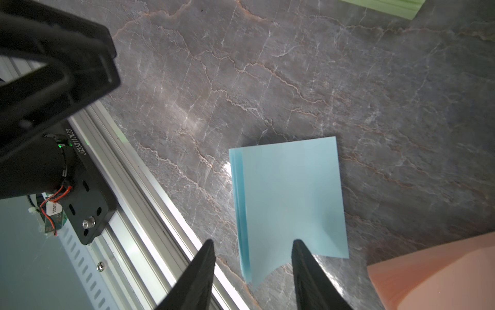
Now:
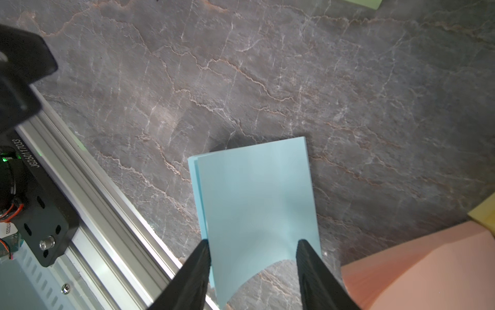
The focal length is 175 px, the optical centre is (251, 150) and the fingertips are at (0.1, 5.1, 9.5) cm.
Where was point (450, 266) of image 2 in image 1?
[484, 271]
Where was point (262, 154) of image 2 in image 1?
[294, 150]
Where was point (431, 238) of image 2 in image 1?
[463, 243]
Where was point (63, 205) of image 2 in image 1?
[105, 189]
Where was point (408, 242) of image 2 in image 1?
[438, 246]
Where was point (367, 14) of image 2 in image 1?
[402, 24]
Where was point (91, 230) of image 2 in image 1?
[126, 214]
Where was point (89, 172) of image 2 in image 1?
[126, 162]
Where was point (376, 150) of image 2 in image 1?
[407, 153]
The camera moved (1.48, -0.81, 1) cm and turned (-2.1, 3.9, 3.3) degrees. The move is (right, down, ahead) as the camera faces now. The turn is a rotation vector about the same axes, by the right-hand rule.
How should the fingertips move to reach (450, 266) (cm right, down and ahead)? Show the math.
Same point in image 1: (484, 271)
Lens distortion: small
With the camera's turn undone = (484, 271) rotated by (2.1, -3.9, -3.3) degrees = (455, 241)
Shift in y = 241 - 266 = -25 px
Pixels from centre = 241 - 150 = 91 px
Depth = (focal length × move down - pixels from centre × move ahead) / shift = (175 × (-0.81) - 91 × 1) / (-25) = (-141.75 - 91) / (-25) = -232.75 / (-25) = 9.3 cm
Right of the camera ≈ 10.6 cm
Down from the camera ≈ 5.8 cm
From the fingertips = (right, down, depth) - fingertips = (10.6, 5.8, 9.3) - (0.1, 5.1, 9.5) = (10.5, 0.7, -0.2) cm
Would the fingertips close on that exact spot? no
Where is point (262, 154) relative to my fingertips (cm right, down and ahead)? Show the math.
Same point in image 1: (294, 150)
Lens distortion: small
With the camera's turn undone = (294, 150) rotated by (2.1, -3.9, -3.3) degrees = (281, 142)
Shift in x = 281 - 262 = 19 px
Pixels from centre = 281 - 251 = 30 px
Depth = (focal length × move right - pixels from centre × move ahead) / shift = (175 × 1.48 - 30 × 1) / 19 = (259 - 30) / 19 = 229 / 19 = 12.1 cm
Right of the camera = (x - centre x) × depth / focal length = (262 - 251) × 12.1 / 175 = 0.8 cm
Down from the camera = (y - centre y) × depth / focal length = (154 - 150) × 12.1 / 175 = 0.3 cm
From the fingertips = (right, down, depth) - fingertips = (0.8, 0.3, 12.1) - (0.1, 5.1, 9.5) = (0.7, -4.8, 2.6) cm
Would the fingertips close on that exact spot? no
